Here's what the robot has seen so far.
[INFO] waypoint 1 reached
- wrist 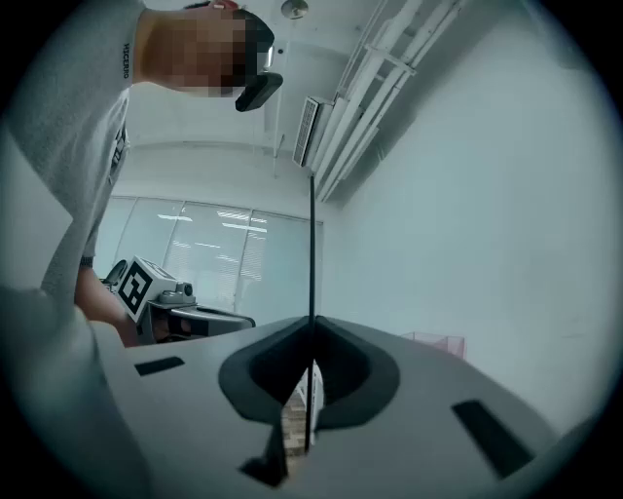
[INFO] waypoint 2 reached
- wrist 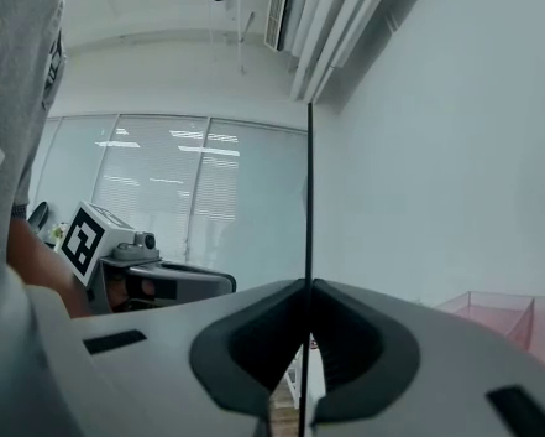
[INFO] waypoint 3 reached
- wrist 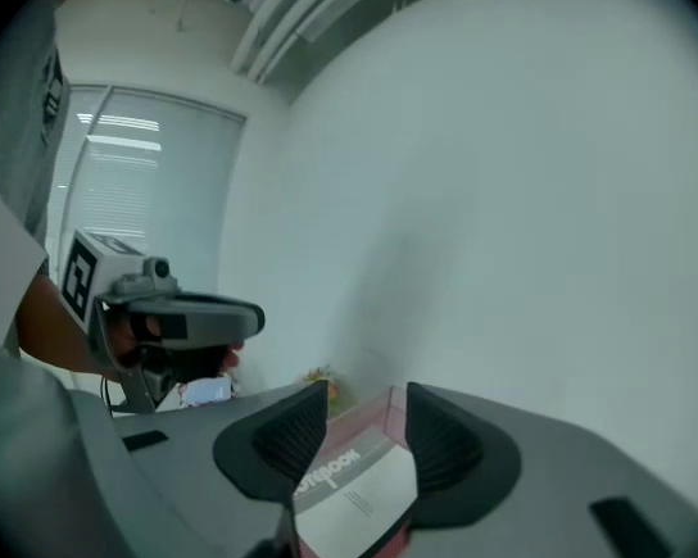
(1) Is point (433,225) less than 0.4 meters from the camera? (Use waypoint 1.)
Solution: No.
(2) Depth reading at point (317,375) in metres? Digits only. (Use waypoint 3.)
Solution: 0.58
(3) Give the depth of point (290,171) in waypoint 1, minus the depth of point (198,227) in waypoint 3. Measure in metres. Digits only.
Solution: 1.32
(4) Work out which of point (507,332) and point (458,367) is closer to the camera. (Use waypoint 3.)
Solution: point (507,332)
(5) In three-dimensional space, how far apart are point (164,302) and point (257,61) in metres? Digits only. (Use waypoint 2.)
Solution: 2.56
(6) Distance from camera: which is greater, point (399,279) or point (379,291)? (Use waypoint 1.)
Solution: point (379,291)
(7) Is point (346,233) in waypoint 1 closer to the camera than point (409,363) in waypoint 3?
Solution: No.
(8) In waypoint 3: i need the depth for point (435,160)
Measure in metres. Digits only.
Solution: 0.41
